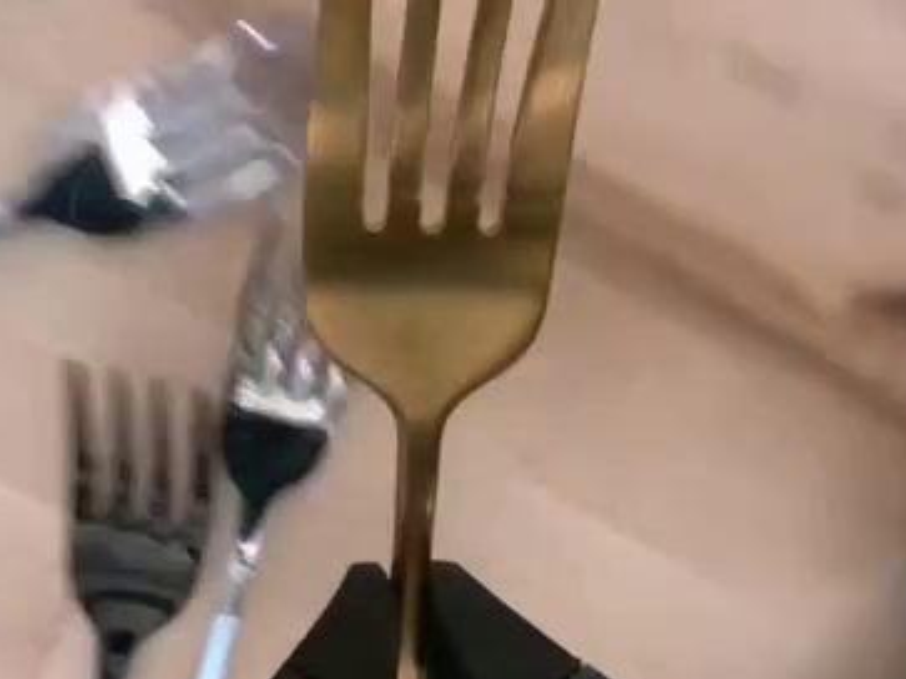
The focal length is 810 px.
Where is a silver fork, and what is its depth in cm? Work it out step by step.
Position in the image: (138, 537)
Edge pixels: (70, 563), (200, 561)
Span in pixels = √((200 − 70)² + (563 − 561)²) = 130 px
Actual span ≈ 2.5 cm
Distance from the camera = focal length × actual span / span in pixels = 810 × 2.5 / 130 = 15.6 cm
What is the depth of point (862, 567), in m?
0.16
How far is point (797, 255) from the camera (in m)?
0.14
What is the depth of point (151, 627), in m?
0.16
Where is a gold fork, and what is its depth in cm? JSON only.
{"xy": [428, 295], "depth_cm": 9.0}
